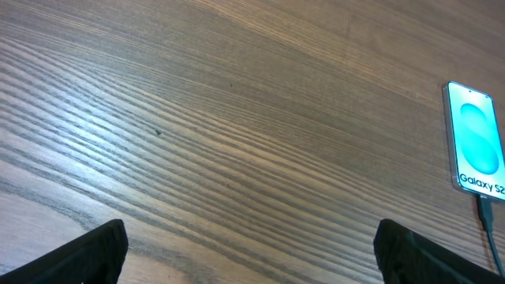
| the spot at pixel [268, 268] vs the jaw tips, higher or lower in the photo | lower |
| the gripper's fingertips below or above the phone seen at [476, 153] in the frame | below |
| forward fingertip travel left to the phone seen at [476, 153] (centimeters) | 18.7 |
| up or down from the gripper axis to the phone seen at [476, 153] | down |
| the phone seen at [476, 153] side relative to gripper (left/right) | right |
